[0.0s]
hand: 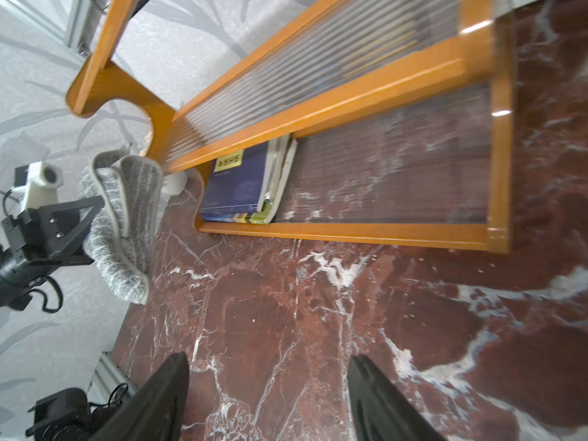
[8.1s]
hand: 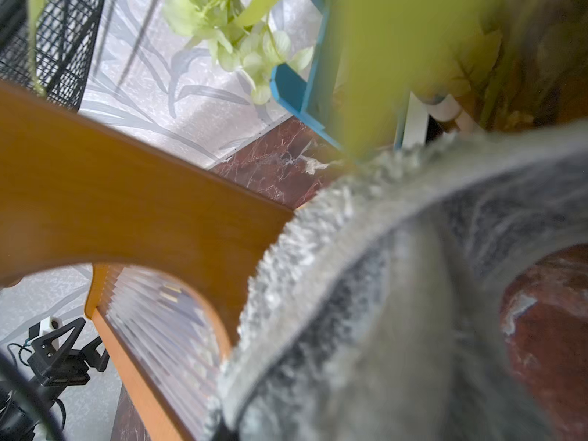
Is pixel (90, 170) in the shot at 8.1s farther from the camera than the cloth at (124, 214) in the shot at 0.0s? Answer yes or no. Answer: No.
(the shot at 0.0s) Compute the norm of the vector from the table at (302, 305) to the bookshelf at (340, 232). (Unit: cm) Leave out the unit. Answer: 10.1
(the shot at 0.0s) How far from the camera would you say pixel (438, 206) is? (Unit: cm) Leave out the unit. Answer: 26.8
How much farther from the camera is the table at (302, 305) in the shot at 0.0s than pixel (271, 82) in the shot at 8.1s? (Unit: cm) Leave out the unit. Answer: 17.4
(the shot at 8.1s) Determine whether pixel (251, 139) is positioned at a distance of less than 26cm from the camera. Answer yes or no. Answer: No.
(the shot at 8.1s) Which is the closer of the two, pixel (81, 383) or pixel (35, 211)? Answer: pixel (35, 211)
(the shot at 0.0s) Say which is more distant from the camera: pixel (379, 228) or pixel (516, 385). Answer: pixel (379, 228)
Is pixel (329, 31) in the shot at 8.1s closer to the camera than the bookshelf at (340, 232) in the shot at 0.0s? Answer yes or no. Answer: Yes.
